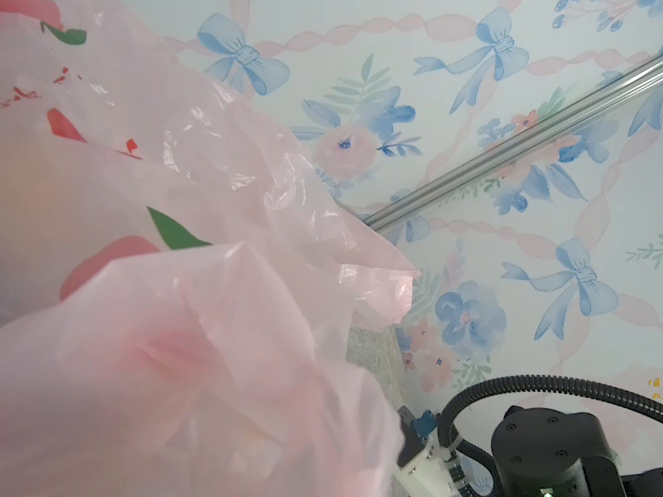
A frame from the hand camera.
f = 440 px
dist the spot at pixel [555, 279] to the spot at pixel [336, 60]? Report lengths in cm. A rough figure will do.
roughly 54 cm
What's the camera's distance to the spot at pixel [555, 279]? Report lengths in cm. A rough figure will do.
roughly 81 cm
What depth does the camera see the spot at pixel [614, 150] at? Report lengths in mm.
roughly 822 mm
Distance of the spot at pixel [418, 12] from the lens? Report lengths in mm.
roughly 640 mm
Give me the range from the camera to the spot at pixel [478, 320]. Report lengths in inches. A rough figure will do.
roughly 34 in
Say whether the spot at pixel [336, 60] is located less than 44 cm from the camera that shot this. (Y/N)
N
